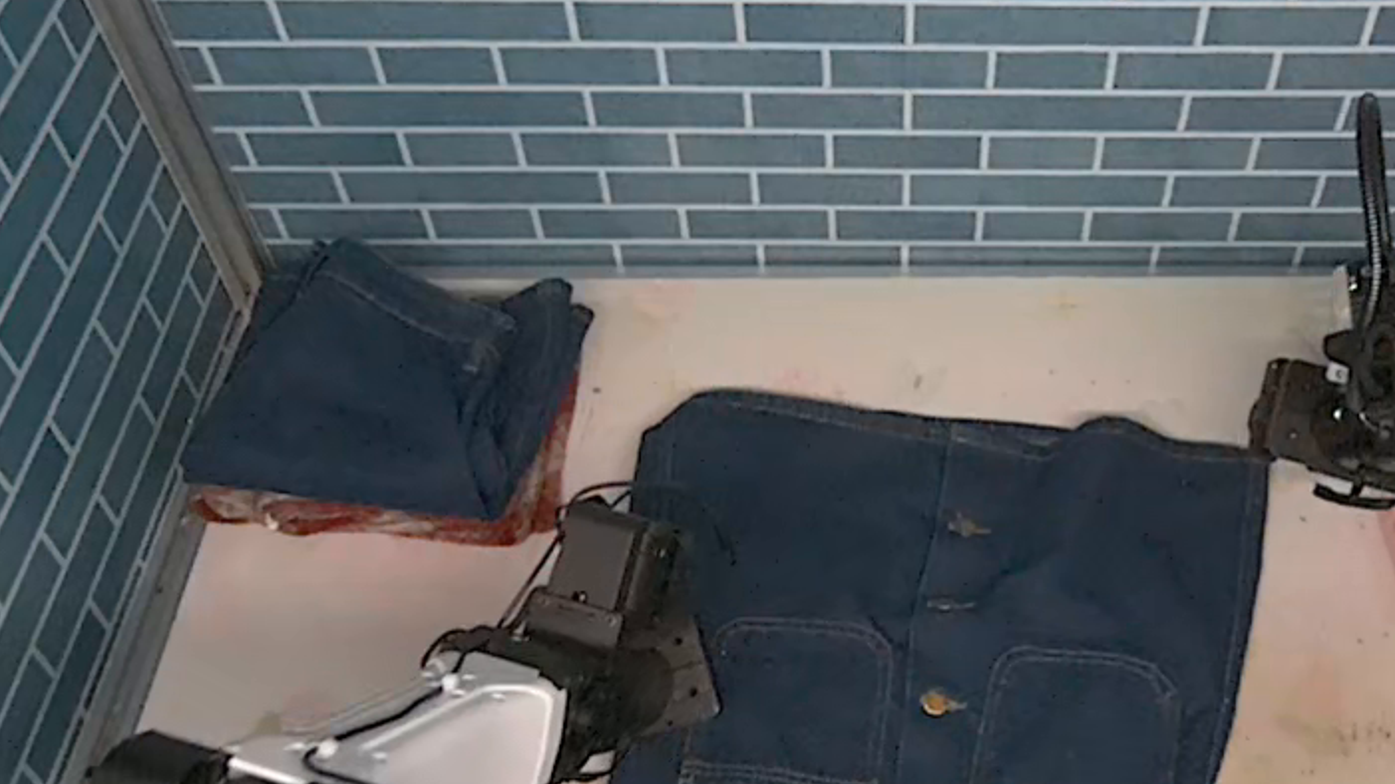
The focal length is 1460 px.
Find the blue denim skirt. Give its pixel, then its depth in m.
(357, 381), 1.060 m
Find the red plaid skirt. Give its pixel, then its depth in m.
(502, 528), 1.051 m
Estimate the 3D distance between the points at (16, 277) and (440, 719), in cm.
56.7
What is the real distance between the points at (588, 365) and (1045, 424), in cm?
36.6
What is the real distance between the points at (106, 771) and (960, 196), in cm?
85.1
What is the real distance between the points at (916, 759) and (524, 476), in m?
0.360
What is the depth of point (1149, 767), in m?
0.946
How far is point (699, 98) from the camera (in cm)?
114.5
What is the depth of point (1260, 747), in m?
0.968
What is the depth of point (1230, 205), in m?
1.246
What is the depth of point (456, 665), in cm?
63.5
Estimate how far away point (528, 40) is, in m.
1.101
